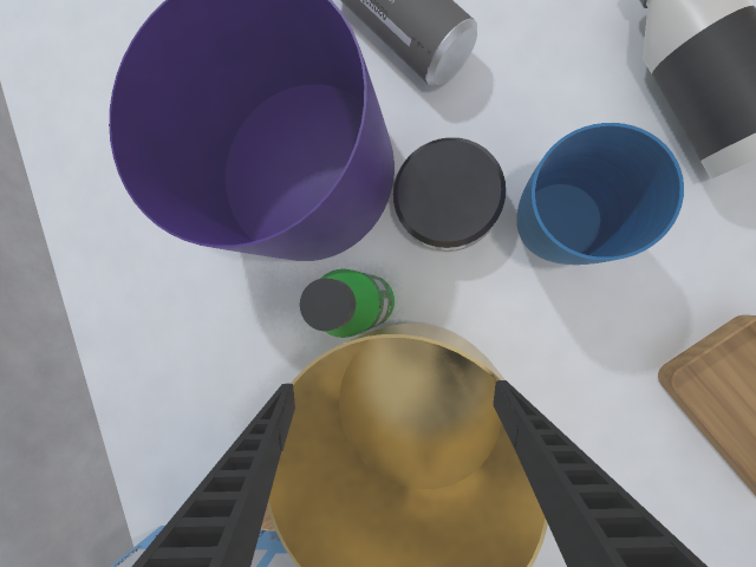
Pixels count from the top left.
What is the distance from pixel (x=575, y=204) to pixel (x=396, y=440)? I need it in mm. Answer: 240 mm
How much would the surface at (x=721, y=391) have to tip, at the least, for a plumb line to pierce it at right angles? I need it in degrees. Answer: 0°
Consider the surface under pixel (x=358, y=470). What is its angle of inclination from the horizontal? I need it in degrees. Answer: 86°
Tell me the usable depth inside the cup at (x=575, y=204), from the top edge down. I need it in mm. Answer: 88 mm
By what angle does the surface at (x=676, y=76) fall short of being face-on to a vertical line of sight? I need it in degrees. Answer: 74°
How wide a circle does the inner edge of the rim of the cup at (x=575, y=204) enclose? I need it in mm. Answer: 73 mm
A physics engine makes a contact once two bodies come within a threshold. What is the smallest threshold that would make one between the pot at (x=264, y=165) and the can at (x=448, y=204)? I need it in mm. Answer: 7 mm
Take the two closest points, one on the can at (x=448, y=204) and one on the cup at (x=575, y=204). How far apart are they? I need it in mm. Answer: 10 mm
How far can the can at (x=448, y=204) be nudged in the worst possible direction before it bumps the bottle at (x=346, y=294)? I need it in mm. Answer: 43 mm
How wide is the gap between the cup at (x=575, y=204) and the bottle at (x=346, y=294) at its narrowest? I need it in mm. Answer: 106 mm
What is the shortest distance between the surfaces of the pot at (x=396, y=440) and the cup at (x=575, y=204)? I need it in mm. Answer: 76 mm
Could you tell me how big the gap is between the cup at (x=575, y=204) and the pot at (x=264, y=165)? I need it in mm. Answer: 98 mm
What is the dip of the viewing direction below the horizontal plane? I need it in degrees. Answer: 79°
